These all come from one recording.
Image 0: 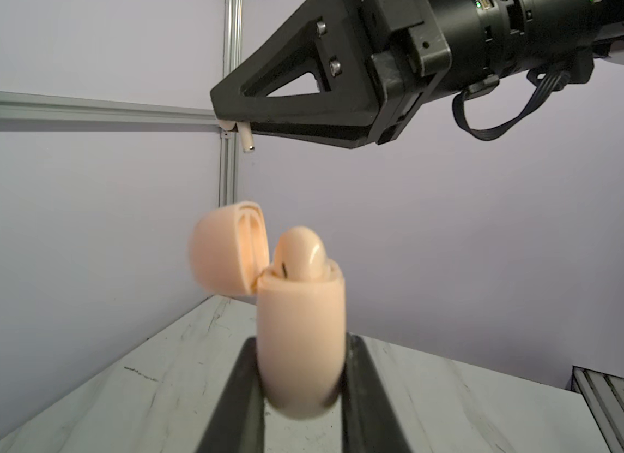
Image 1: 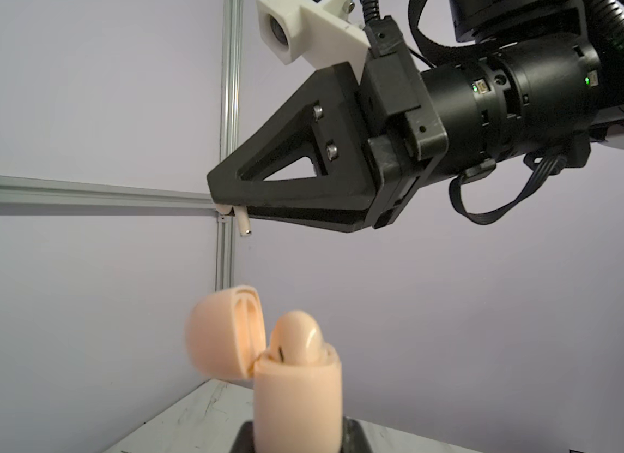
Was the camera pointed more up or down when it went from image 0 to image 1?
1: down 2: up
2: up
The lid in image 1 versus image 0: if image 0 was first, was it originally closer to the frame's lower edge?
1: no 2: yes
1: no
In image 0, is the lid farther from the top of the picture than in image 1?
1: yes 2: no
2: no
